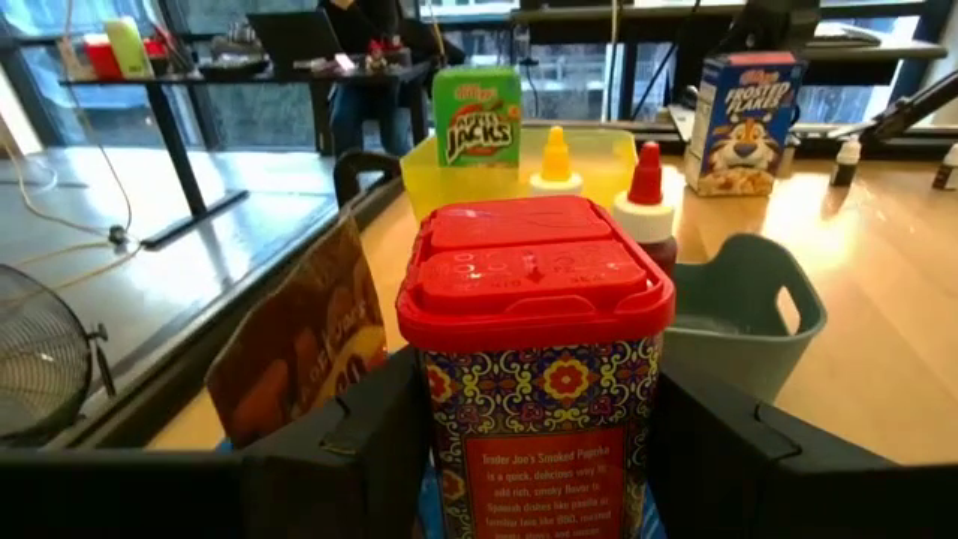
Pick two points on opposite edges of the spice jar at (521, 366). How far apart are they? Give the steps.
Actual span ≈ 3.9 cm
Opposite edges: (422, 366), (657, 366)
Span in the image = 657 - 422 = 235 px
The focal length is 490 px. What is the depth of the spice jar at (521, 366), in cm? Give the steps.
Depth = focal length × actual span / span in the image = 490 × 3.9 / 235 = 8.1 cm
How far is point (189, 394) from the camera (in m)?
0.258
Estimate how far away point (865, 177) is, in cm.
50.6
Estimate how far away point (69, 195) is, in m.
3.089
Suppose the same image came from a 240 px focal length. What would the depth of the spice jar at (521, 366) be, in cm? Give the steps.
Depth = focal length × actual span / span in the image = 240 × 3.9 / 235 = 4.0 cm
